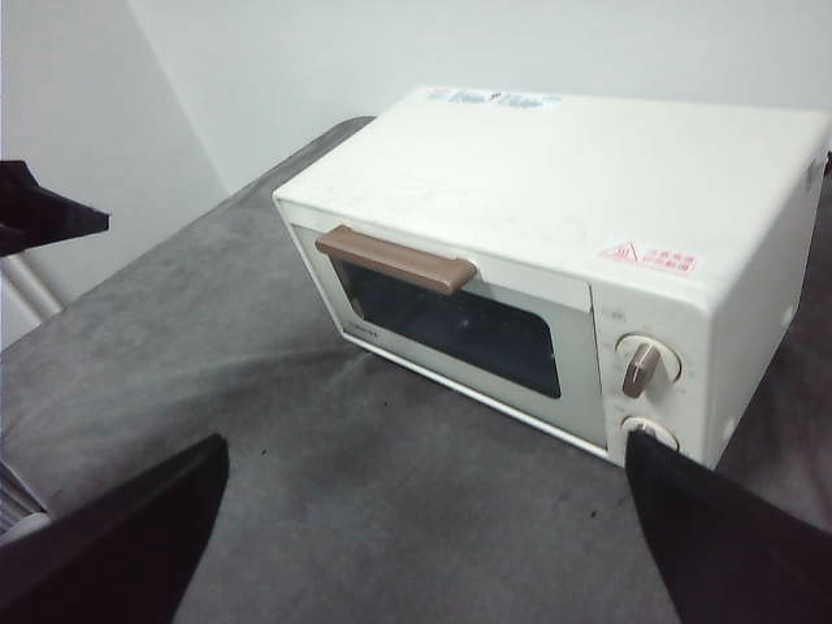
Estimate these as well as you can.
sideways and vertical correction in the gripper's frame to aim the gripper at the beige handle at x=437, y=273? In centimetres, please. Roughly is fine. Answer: right 1 cm and down 4 cm
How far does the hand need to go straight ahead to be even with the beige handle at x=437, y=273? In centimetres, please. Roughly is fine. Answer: 26 cm
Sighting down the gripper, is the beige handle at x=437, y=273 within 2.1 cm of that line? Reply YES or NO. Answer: NO
